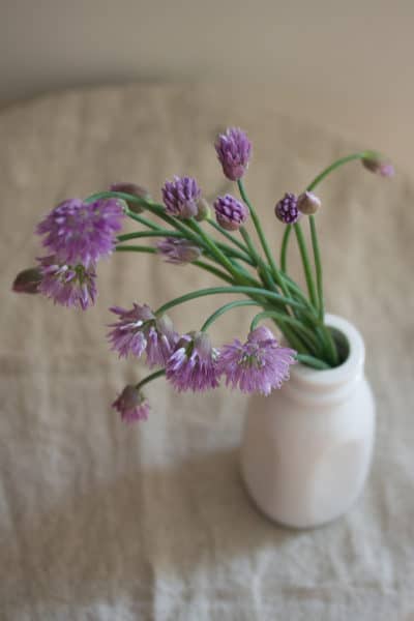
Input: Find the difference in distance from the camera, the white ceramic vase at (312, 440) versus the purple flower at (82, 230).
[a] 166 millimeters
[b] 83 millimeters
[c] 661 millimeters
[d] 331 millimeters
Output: [a]
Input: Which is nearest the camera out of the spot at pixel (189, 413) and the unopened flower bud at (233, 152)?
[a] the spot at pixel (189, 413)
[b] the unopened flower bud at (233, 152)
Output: [b]
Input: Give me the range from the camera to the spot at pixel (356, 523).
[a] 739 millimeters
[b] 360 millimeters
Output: [a]
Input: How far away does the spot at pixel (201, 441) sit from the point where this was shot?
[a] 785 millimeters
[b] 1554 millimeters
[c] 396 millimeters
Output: [a]
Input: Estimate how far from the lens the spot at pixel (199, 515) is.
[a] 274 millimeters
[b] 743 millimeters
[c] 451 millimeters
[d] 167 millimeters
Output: [b]
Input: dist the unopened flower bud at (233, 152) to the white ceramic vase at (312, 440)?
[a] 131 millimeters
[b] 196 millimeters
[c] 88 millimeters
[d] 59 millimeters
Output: [b]
